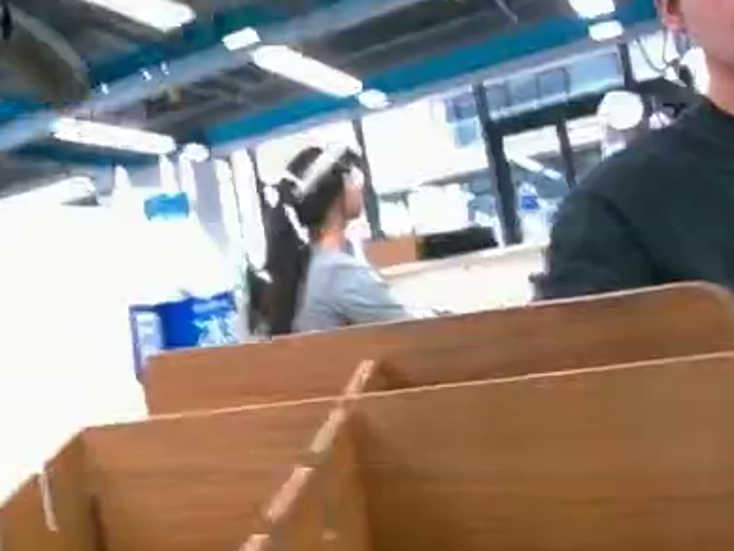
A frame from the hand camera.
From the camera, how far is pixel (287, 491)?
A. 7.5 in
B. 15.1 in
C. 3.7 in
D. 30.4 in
A

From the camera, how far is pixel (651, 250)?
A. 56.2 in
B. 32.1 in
B

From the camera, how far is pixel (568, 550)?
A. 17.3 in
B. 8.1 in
B

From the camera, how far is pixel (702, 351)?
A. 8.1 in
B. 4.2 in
A

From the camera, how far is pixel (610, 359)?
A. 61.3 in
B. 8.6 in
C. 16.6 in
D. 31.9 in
B

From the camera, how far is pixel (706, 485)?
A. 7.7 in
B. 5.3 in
A

